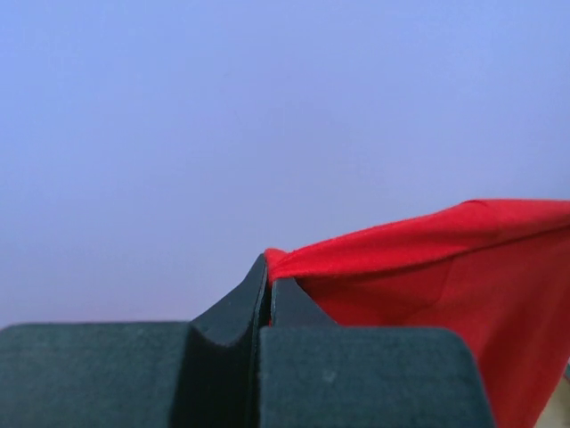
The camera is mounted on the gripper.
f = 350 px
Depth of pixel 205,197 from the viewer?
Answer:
19.1 inches
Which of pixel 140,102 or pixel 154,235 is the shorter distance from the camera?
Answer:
Pixel 140,102
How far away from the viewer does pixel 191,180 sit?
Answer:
18.3 inches
